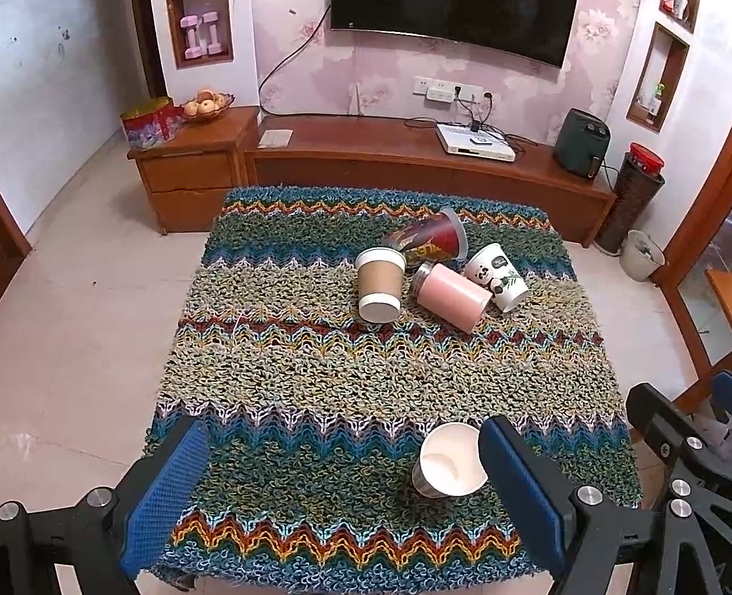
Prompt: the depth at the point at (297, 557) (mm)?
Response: 303 mm

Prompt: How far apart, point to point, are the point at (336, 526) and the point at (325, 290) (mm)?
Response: 322 mm

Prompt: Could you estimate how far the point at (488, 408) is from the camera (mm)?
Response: 427 mm

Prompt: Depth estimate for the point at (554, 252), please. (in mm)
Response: 629 mm

